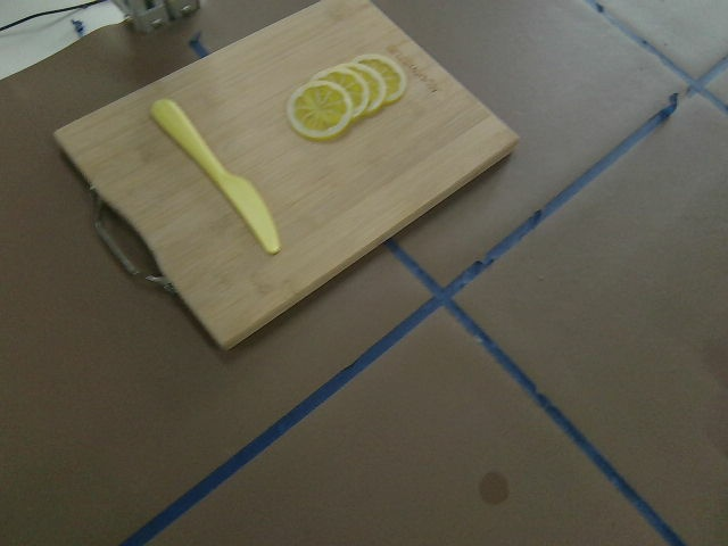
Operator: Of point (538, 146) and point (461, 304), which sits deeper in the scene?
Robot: point (538, 146)
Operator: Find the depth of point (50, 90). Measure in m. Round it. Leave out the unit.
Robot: 0.47
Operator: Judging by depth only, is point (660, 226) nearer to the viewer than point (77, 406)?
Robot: no
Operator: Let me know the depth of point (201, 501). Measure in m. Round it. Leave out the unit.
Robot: 0.36
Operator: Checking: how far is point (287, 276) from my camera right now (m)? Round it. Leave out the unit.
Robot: 0.41
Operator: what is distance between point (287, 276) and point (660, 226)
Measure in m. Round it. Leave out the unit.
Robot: 0.34
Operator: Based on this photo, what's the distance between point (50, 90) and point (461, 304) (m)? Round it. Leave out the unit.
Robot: 0.41
